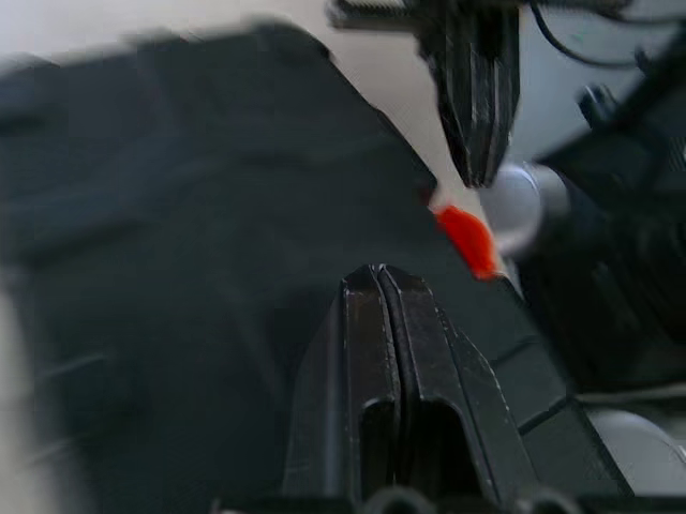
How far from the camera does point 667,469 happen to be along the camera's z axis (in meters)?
0.272

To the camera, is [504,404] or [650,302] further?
[650,302]

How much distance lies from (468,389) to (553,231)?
1.179 ft

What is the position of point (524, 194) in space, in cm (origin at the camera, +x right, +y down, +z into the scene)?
(16.2, -5.8, 37.7)

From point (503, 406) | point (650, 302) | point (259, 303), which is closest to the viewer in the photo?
point (503, 406)

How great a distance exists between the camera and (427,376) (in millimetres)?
61

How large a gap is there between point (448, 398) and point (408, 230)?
78mm

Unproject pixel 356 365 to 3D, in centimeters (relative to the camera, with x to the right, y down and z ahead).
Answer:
(0.2, 1.6, 6.2)

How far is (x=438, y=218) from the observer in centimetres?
13.2

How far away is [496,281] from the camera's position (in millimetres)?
124

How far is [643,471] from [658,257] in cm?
14.6

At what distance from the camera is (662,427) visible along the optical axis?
29.1cm

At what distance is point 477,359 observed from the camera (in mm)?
66

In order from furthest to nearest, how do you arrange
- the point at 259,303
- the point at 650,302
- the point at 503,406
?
the point at 650,302
the point at 259,303
the point at 503,406

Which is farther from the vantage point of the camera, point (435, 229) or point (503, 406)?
point (435, 229)

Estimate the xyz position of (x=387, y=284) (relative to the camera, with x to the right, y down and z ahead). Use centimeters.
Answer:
(0.8, 0.5, 8.0)

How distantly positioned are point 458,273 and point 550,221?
0.293 metres

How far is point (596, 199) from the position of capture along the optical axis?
364 mm

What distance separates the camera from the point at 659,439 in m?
0.280

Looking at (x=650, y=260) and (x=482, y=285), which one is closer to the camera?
(x=482, y=285)

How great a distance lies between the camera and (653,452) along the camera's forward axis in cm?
28.0

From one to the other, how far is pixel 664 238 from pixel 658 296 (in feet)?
0.135

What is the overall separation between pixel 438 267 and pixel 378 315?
0.185 feet
